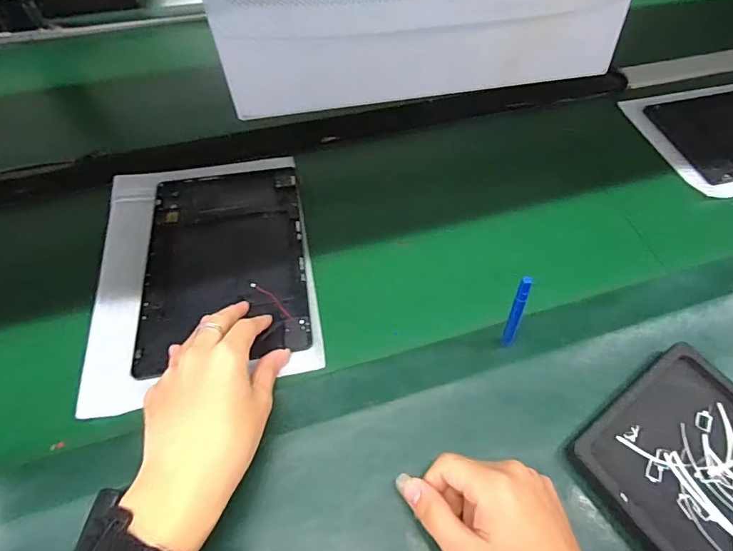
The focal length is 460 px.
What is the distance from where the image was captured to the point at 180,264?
48.5cm

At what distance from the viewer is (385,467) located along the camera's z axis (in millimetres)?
367

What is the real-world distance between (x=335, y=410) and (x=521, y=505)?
0.163 m

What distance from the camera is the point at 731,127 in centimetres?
56.4

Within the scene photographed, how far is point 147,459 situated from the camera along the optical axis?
1.058ft

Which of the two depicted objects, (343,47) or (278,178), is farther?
(278,178)

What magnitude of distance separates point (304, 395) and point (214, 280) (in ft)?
0.516

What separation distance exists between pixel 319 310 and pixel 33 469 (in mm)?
244

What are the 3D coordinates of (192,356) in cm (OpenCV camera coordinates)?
(-12.5, 5.8, 35.3)

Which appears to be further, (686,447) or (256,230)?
(256,230)

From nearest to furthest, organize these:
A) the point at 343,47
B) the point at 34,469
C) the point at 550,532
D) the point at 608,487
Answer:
the point at 550,532
the point at 608,487
the point at 34,469
the point at 343,47

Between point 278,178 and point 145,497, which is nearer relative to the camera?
point 145,497

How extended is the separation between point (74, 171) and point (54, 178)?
0.021 metres

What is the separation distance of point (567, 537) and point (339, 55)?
45.0 cm

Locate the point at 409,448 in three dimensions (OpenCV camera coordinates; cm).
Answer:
(3.7, 13.7, 37.0)

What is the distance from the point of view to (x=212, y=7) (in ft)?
1.273

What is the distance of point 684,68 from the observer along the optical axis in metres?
0.637

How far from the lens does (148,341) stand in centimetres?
43.9

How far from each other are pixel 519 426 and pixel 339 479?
0.495 ft

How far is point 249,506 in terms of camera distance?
367 mm

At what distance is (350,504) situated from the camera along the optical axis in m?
0.360

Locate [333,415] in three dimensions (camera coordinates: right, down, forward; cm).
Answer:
(-2.5, 11.5, 39.0)

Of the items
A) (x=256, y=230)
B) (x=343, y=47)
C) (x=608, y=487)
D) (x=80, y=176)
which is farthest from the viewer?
(x=80, y=176)
